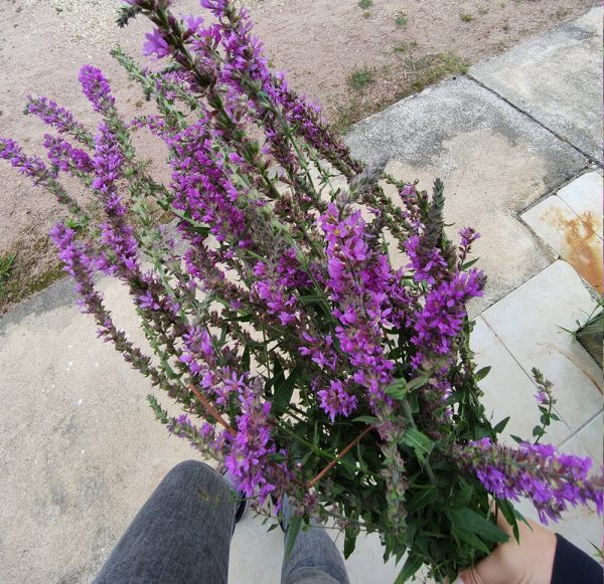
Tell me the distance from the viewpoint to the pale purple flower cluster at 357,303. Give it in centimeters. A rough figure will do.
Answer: 56cm.
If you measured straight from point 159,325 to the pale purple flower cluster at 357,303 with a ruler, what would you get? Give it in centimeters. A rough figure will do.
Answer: 21cm.
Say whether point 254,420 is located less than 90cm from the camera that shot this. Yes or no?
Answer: Yes.
